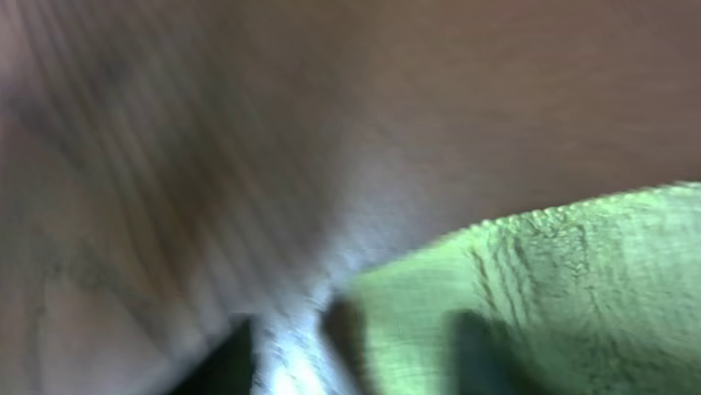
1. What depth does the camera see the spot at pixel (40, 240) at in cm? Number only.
15.4
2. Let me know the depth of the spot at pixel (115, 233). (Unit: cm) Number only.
14.1
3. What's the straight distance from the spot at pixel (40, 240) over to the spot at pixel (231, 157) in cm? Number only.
8.4
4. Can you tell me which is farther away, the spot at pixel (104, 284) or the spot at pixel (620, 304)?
spot at pixel (104, 284)
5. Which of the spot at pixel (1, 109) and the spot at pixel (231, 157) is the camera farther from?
spot at pixel (1, 109)
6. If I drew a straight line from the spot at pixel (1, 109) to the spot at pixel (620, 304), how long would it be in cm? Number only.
22.0
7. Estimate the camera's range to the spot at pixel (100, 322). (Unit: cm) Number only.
13.9
